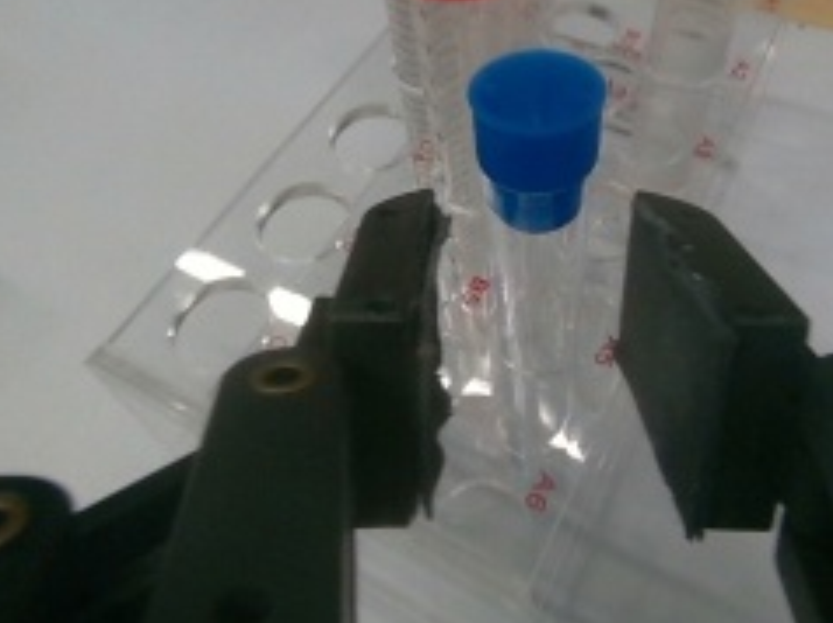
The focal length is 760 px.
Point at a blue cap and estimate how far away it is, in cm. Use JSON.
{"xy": [537, 92], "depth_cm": 8.0}
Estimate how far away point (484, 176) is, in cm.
8.1
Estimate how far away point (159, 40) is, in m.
0.29
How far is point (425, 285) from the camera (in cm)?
7.9
